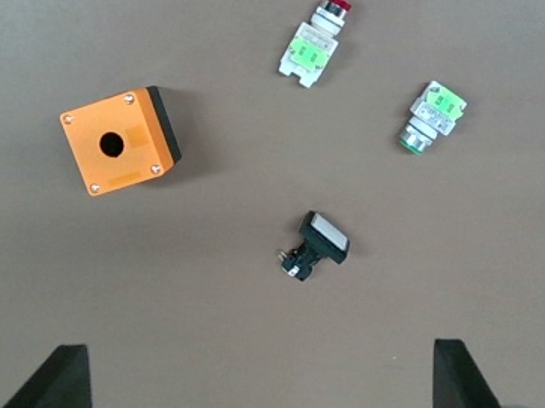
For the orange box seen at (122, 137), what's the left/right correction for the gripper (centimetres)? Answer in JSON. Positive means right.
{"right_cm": -14.2}

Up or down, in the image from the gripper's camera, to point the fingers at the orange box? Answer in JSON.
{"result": "up"}

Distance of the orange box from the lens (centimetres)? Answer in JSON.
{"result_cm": 49.1}

